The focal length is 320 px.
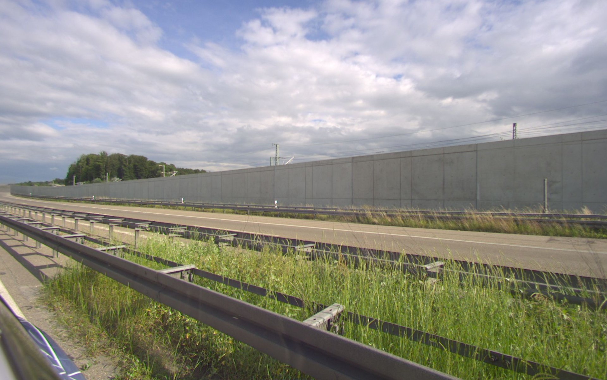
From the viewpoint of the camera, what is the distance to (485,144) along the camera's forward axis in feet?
70.1

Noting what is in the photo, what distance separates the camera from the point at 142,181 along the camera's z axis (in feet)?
181

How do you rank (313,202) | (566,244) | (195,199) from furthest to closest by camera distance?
(195,199) → (313,202) → (566,244)

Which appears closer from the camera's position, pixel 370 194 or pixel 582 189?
pixel 582 189

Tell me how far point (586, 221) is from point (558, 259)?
8.36 metres

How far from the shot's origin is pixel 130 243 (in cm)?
980

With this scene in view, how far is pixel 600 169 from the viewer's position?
17575mm

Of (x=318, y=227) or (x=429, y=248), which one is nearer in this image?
(x=429, y=248)

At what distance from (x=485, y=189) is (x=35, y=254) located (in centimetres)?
2343

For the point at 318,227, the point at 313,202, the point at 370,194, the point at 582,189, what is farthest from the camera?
the point at 313,202

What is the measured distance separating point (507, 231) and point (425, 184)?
30.0ft

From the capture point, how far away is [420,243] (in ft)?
34.2

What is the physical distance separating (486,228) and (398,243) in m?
8.02

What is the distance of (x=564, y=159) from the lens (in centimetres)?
1859

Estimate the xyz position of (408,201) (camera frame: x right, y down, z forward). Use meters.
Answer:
(8.60, 0.94, 24.77)

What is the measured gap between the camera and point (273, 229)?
50.1 feet

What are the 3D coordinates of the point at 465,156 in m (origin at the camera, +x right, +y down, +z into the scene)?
(11.70, -2.18, 22.17)

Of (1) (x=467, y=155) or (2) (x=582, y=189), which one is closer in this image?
(2) (x=582, y=189)

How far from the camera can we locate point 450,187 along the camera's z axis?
22.7 metres

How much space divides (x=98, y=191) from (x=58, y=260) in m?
69.2

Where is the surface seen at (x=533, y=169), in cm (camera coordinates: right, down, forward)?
(1457, -118, 1959)

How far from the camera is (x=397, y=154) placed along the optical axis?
25458 millimetres

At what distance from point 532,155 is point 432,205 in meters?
6.84
